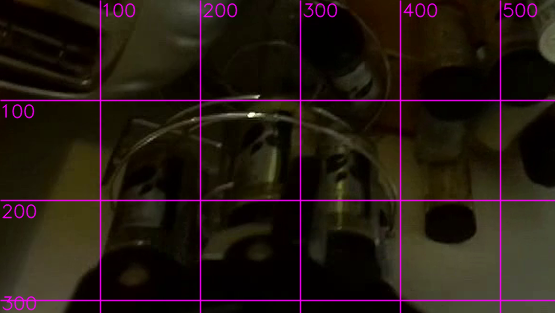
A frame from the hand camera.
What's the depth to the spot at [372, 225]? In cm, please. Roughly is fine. 38 cm
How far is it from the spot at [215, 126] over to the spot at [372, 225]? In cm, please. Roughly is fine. 11 cm
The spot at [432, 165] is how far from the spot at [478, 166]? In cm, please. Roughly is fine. 8 cm
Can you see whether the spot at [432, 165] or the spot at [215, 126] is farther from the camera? The spot at [432, 165]
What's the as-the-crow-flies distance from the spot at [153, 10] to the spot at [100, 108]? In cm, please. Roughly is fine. 27 cm
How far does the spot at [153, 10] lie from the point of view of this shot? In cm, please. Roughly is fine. 32 cm
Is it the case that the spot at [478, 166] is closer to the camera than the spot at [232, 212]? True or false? False
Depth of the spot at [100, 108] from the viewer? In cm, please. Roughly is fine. 58 cm
